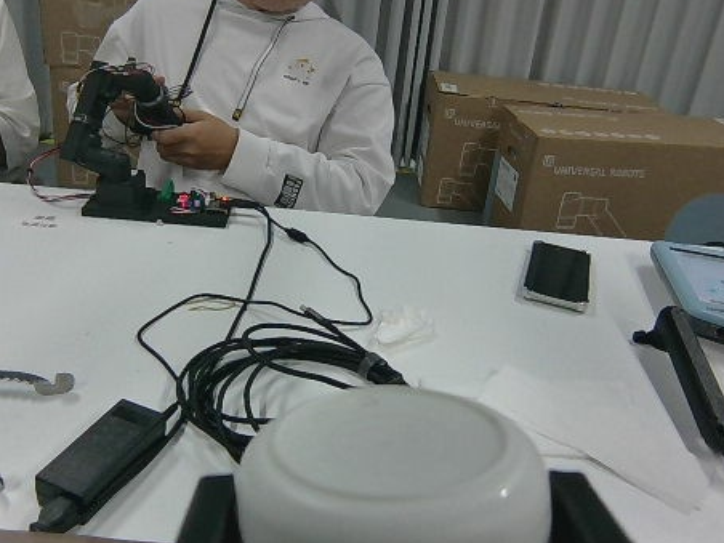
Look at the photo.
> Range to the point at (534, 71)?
Depth: 325.3 cm.
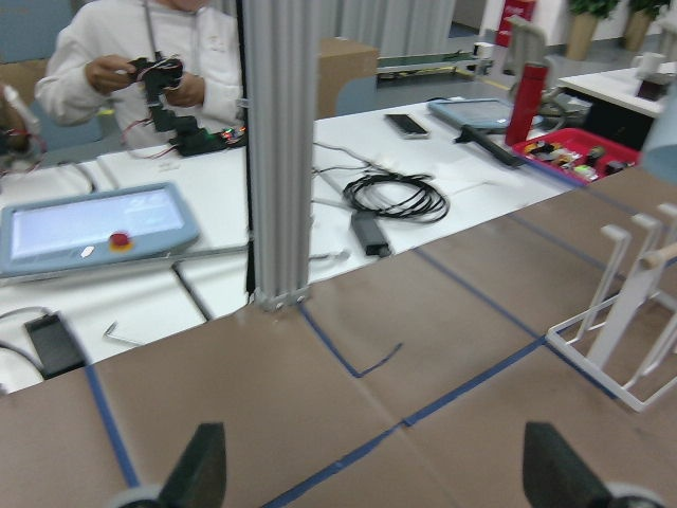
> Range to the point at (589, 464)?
Depth: 49.4 cm.
